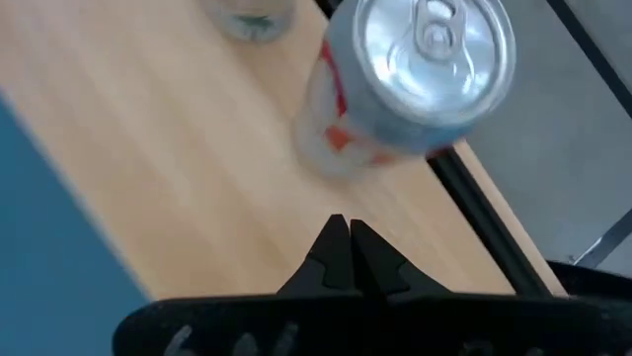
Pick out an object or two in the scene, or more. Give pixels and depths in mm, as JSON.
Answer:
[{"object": "silver-topped can", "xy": [400, 79], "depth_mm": 100}]

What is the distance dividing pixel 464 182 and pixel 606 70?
1.566 meters

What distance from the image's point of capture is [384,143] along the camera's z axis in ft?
0.374

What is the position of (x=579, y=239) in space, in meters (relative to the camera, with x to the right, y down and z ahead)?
(0.981, 0.226, 1.206)

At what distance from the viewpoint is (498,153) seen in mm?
1208

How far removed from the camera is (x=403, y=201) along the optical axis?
22.5cm

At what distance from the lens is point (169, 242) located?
201mm

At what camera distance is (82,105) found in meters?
0.201

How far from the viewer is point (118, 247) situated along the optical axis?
0.197 m

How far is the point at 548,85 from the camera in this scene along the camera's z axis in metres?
1.277

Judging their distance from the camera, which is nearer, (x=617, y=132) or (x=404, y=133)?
(x=404, y=133)

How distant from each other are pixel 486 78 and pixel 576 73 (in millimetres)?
1603

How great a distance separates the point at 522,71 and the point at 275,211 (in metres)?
1.424

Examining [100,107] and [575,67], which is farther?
[575,67]

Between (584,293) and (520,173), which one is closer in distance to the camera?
(584,293)

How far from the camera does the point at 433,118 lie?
0.103 meters

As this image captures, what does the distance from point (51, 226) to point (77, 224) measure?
0.055 feet

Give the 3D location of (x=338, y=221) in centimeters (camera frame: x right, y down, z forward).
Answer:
(0.6, 1.3, 10.4)
